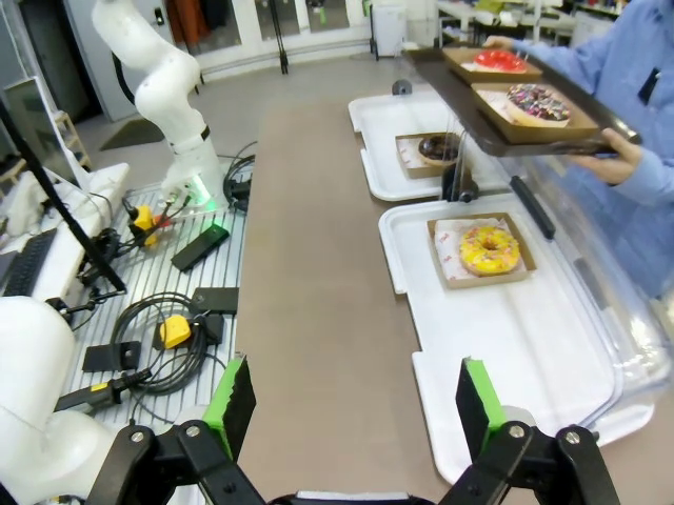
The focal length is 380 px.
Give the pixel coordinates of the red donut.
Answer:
(500, 61)

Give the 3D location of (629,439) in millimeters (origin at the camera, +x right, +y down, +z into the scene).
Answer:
(366, 224, 339)

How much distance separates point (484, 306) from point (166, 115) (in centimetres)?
78.8

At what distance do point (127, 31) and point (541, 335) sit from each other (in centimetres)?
98.2

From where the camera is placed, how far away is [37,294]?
0.751 metres

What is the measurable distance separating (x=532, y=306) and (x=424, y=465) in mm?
271

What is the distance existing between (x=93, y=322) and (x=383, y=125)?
2.778 ft

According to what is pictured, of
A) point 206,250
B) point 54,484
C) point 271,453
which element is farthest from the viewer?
point 206,250

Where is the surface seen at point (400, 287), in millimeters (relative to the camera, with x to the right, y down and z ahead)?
(88, 37, 529)

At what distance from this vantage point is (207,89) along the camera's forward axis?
3964 mm

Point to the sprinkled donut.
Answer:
(538, 101)

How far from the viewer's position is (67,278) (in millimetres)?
788

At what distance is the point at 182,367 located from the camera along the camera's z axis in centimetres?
65.9

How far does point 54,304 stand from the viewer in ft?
2.354

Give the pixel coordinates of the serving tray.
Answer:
(493, 135)

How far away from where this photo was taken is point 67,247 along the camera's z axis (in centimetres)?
86.9

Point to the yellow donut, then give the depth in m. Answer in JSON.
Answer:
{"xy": [489, 248], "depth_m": 0.550}

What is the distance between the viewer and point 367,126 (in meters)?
0.897

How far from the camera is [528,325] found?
47.8 cm

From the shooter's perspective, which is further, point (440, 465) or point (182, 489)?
point (182, 489)

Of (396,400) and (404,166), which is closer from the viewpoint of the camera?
(396,400)
